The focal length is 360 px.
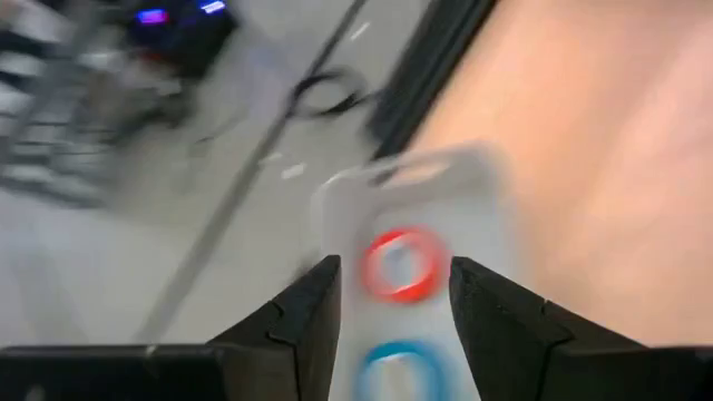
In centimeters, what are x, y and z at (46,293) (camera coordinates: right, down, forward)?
(-204.6, 58.1, 233.1)

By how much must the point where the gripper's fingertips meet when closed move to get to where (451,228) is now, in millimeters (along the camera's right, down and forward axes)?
(66, 1, 189)

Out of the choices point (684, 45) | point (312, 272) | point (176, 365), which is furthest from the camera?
point (684, 45)

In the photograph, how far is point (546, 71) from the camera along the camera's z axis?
30.2cm

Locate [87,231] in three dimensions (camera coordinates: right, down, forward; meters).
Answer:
(-1.767, 0.172, 2.319)

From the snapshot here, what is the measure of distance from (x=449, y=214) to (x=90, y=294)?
247.2cm

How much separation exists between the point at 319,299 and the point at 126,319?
221.5 centimetres

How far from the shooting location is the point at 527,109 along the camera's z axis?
0.300 meters

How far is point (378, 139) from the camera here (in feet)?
1.150

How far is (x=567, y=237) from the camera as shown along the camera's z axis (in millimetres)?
257

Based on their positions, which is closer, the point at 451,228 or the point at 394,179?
the point at 451,228

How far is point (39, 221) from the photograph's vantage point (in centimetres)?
265.1

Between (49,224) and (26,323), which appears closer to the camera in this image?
(26,323)

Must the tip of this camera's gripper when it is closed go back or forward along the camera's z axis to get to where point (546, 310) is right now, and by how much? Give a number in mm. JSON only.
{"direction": "back", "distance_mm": 40}

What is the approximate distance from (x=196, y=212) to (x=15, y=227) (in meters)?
2.060

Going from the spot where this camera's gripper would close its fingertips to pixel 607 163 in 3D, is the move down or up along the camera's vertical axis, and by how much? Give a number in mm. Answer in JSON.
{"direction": "up", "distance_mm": 49}

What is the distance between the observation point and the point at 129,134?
2.300 meters

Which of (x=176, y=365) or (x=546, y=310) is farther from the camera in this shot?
(x=546, y=310)

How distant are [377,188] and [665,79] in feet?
0.747

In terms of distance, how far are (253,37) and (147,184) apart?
1065 millimetres

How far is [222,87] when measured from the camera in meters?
2.053

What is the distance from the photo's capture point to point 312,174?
5.038 ft

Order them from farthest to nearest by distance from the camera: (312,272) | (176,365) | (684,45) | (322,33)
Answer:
(322,33), (684,45), (312,272), (176,365)

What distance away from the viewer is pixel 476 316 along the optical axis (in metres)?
0.085

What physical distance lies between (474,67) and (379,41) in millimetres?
1396

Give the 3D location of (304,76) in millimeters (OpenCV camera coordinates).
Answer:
(-267, -625, 1753)

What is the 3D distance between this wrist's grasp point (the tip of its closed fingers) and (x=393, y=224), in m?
0.217
